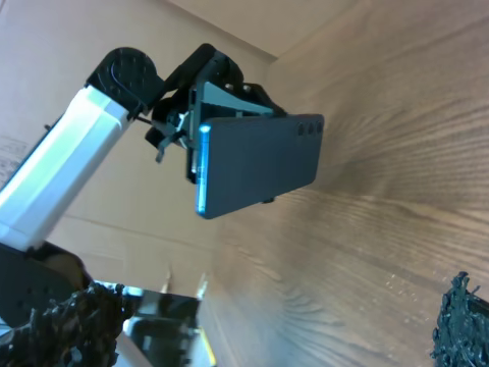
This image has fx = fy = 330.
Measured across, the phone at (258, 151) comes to 7.6 cm.
